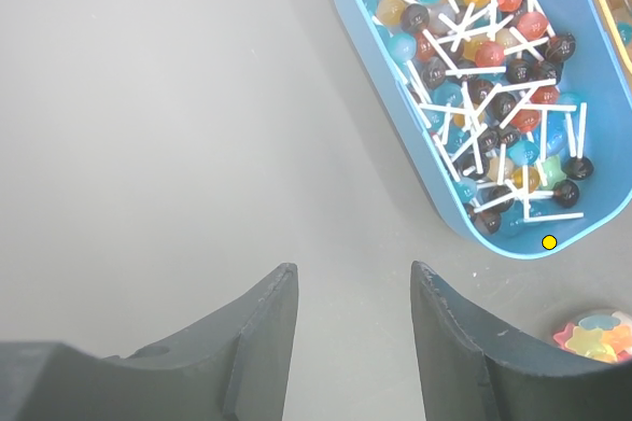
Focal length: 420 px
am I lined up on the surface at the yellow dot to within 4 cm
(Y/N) N
